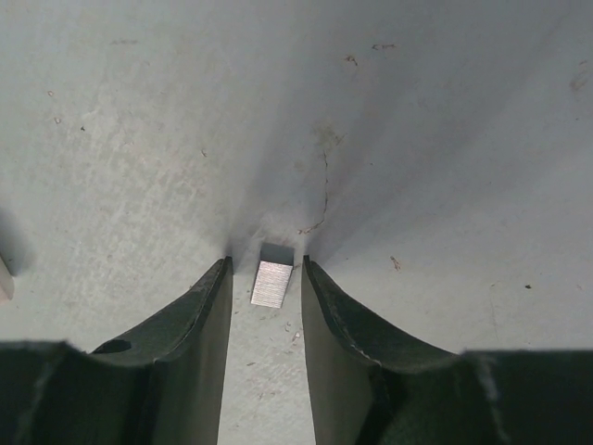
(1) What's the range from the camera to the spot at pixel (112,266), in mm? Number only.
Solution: 151
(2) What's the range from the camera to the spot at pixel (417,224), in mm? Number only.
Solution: 142
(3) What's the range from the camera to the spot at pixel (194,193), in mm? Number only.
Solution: 134
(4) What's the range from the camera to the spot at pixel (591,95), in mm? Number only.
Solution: 118
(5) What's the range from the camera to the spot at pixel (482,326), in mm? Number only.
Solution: 172
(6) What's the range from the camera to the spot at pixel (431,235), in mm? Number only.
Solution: 145
